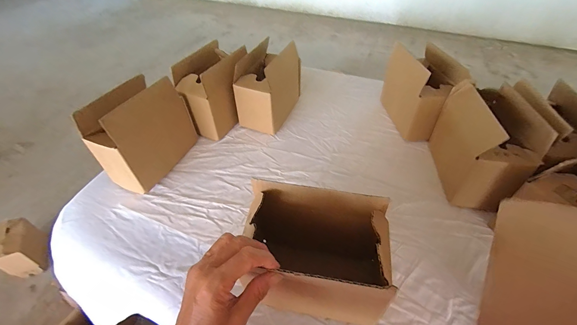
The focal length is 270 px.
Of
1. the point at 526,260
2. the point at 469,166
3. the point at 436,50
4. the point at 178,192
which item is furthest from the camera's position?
the point at 436,50

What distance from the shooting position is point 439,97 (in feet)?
1.80

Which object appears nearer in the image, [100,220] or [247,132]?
[100,220]

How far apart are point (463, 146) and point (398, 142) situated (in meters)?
0.15

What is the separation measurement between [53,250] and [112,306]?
1.105ft

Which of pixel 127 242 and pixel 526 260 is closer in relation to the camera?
pixel 526 260

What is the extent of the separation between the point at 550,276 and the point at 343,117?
0.51m

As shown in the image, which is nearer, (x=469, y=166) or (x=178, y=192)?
(x=469, y=166)

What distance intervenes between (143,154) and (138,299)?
0.48 m

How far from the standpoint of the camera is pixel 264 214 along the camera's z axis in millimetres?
430

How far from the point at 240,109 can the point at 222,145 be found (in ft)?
0.32

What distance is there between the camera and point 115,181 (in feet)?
1.91

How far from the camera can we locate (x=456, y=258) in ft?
1.41

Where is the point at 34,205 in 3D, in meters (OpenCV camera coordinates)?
(-1.215, 0.205, 1.313)

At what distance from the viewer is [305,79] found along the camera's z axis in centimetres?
86.9

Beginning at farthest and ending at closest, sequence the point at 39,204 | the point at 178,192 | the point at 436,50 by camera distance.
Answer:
the point at 39,204, the point at 436,50, the point at 178,192

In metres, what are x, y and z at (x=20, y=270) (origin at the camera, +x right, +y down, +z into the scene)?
(-0.998, 0.401, 1.021)

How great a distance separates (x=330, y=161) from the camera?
59.0cm

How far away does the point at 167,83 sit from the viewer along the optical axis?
53.6 centimetres

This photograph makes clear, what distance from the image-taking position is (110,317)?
775 mm

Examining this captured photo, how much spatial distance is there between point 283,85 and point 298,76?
0.09 meters

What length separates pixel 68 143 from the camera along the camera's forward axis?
4.717ft

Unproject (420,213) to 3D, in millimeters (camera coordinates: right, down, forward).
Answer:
(234, 90, 489)
